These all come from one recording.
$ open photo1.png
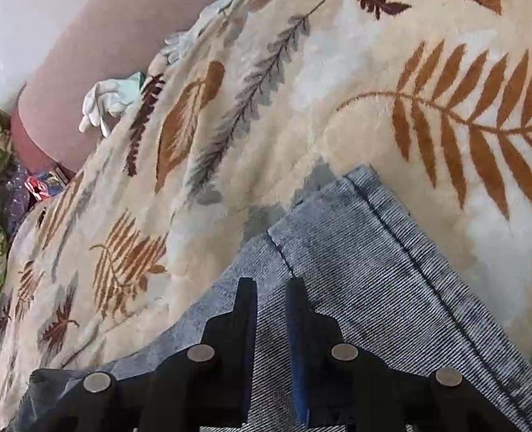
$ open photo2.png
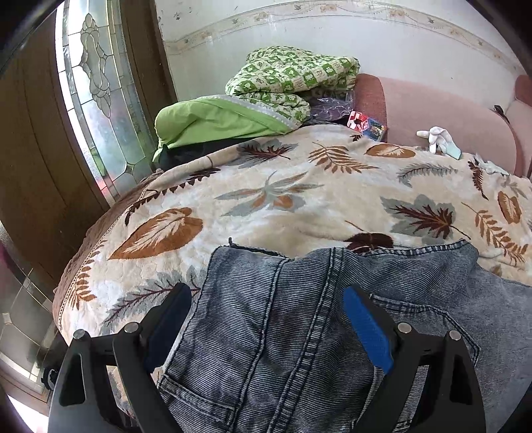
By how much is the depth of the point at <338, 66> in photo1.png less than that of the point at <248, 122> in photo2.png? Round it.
0.21 metres.
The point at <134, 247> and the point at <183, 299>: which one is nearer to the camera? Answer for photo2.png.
The point at <183, 299>.
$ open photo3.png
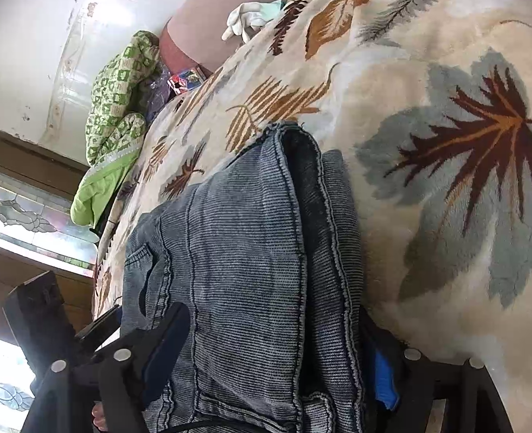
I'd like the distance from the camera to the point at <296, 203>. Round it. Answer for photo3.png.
0.10 metres.
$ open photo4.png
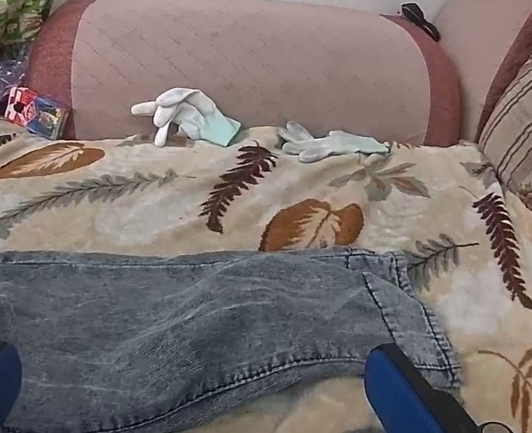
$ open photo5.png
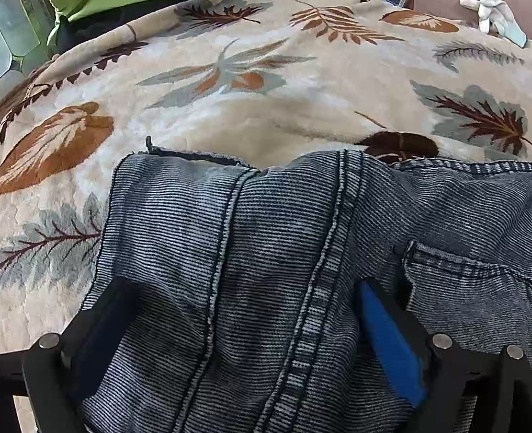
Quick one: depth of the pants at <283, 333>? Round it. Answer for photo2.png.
0.13 metres.
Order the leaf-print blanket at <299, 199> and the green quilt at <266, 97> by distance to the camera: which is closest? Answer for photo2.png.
The leaf-print blanket.
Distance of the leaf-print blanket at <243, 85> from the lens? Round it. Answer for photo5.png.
0.23 metres.
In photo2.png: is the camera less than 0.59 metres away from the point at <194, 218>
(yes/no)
Yes.
